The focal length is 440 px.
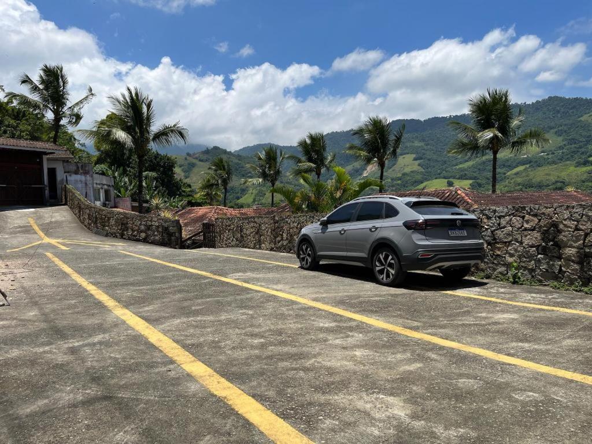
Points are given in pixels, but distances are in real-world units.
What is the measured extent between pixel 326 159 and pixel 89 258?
38.3 m

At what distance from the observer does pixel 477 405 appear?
9.63 feet

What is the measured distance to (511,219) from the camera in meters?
8.25

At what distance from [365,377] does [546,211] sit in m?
5.95

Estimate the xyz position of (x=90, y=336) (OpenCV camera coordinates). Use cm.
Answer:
(-220, 123, 466)

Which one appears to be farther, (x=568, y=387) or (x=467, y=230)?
(x=467, y=230)

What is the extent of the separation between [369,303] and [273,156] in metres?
48.7

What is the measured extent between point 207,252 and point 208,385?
11968mm

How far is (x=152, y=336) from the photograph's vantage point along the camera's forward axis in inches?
184

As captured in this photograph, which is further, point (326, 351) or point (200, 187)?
point (200, 187)

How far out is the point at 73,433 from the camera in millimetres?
2629

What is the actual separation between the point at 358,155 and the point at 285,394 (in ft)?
117

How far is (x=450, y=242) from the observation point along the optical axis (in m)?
7.40

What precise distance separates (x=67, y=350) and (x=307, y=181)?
52.1ft

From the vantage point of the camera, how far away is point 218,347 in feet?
14.0

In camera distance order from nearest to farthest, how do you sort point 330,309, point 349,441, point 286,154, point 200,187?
point 349,441
point 330,309
point 286,154
point 200,187

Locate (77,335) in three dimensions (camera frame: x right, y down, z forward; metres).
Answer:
(-2.38, 1.23, 4.74)

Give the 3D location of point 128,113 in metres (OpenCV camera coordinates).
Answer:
(-10.72, -6.96, 27.88)

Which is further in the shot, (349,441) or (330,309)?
(330,309)

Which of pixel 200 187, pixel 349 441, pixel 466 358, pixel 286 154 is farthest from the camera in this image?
pixel 200 187

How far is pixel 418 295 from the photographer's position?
6.89 m

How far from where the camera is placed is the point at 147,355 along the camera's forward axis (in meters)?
4.03

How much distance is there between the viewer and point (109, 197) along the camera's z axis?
38812mm
